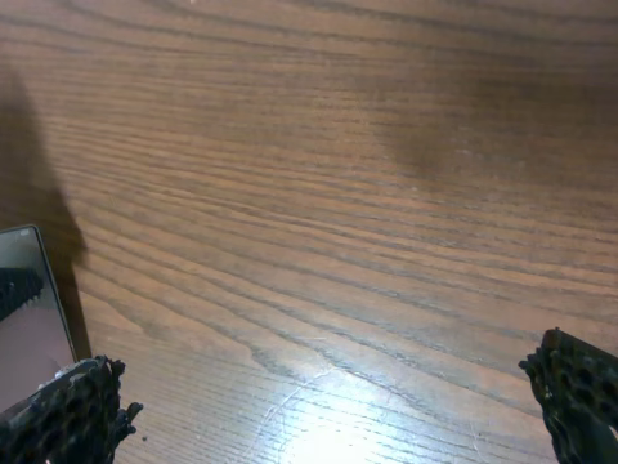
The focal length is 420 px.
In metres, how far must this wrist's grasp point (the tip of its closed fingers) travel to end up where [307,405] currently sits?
0.160

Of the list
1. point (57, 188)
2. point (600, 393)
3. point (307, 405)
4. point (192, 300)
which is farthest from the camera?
point (57, 188)

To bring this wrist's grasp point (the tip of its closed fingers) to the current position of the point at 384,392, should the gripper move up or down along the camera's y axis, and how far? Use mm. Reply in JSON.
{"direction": "down", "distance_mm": 53}

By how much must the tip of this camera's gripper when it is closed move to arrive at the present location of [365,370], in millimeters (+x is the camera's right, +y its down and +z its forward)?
(31, 42, 136)

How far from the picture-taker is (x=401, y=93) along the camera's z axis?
0.763ft

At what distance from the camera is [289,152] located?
25.2cm

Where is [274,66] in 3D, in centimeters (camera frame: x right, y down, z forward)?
(-2.1, -10.3, 25.8)

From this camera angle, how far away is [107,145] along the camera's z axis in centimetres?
29.8

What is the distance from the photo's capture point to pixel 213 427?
0.851 ft

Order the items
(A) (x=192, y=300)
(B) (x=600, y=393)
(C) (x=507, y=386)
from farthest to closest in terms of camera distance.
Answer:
(A) (x=192, y=300), (C) (x=507, y=386), (B) (x=600, y=393)

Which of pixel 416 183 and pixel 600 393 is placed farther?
pixel 416 183

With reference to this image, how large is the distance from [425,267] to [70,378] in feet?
0.588

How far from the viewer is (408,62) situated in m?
0.232

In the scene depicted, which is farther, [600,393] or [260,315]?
[260,315]

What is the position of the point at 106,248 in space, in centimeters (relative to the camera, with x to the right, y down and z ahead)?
(-14.3, 1.1, 29.3)

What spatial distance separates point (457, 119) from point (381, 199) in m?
0.058

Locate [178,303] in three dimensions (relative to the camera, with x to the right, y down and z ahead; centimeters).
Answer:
(-8.5, 4.6, 27.2)

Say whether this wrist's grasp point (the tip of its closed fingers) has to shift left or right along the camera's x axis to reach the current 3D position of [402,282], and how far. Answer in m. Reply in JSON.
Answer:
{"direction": "right", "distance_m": 0.051}

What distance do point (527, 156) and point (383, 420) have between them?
15.8 centimetres

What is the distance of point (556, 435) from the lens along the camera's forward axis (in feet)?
0.248

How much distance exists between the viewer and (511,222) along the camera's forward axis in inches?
8.31

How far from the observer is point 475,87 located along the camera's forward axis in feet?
0.721

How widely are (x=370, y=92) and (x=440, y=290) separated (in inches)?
4.63

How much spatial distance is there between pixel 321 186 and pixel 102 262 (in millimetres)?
167

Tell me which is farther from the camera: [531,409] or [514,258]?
[514,258]

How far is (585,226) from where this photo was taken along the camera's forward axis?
20.1 cm

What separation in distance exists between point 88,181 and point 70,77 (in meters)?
0.083
